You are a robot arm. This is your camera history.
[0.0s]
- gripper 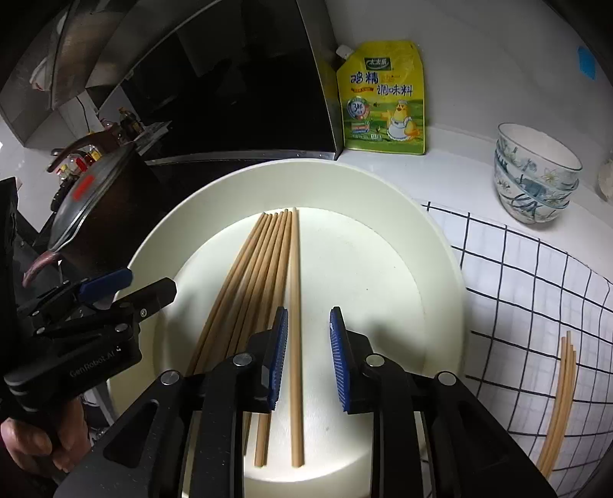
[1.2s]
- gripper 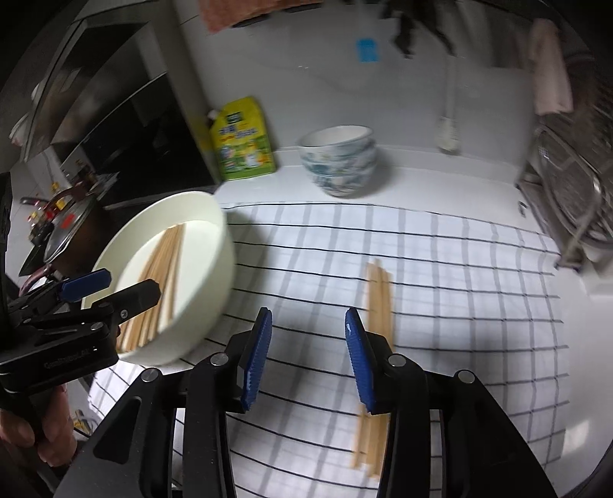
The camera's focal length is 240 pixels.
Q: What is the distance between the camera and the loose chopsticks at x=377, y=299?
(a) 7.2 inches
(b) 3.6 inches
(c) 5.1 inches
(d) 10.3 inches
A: d
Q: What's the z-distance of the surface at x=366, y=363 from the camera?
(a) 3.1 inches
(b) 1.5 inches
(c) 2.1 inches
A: a
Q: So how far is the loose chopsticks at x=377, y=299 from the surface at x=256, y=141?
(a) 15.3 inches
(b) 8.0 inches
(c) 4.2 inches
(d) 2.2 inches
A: a
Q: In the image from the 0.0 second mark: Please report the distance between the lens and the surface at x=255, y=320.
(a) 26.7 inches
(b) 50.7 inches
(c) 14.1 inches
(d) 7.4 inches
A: d
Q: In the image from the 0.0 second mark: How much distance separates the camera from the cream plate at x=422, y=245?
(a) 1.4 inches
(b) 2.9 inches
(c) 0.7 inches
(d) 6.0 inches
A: d
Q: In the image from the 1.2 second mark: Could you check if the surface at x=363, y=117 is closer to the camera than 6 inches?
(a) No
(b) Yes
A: a
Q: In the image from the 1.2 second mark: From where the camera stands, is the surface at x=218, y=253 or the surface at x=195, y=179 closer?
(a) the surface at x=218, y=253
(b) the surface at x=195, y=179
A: a
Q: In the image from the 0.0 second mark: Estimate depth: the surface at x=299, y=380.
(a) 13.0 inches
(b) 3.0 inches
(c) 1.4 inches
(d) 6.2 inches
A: d
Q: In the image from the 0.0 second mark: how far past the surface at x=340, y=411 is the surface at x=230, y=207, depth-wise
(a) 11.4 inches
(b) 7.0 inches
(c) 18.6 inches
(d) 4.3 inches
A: d
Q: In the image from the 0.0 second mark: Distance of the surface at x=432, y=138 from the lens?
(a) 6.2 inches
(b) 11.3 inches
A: b
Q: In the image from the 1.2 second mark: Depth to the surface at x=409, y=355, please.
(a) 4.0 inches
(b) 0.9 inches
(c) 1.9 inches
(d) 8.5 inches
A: d
